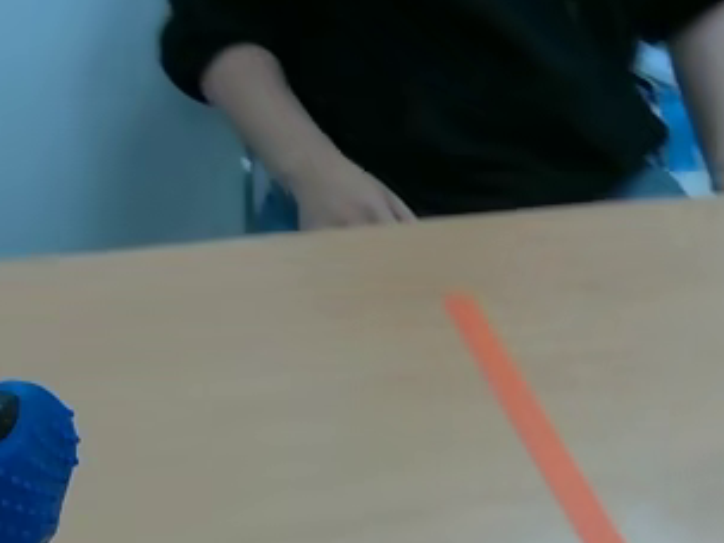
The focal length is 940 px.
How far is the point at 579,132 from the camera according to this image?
91.0 cm

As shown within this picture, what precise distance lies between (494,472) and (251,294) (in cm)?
19.8

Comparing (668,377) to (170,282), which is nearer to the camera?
(668,377)

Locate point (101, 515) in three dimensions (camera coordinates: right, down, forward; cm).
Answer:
(-12.1, 11.3, 42.4)

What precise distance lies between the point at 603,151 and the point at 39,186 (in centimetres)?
58.0

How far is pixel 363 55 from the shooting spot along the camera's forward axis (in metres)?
0.874

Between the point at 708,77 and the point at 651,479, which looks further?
the point at 708,77

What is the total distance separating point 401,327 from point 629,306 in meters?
0.148

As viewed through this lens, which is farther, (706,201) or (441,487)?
(706,201)

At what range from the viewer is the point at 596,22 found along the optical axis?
902mm

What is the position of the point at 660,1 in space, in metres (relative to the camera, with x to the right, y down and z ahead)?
(0.305, -0.273, 0.985)

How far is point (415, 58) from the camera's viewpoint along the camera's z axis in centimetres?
86.6

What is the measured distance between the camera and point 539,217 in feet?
2.195

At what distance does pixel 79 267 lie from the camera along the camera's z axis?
0.591 metres

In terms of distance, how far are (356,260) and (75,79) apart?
0.489m

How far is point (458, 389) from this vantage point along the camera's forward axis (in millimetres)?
510

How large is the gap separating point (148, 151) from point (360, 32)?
0.990 feet

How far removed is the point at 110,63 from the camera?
0.975 m

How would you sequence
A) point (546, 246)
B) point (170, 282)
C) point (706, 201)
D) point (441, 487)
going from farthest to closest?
1. point (706, 201)
2. point (546, 246)
3. point (170, 282)
4. point (441, 487)

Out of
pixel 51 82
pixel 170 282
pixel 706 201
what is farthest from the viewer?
pixel 51 82

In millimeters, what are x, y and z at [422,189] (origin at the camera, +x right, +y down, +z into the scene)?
(58, -77, 914)

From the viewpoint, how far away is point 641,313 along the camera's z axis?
57.8cm

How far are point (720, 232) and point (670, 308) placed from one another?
11.2 centimetres
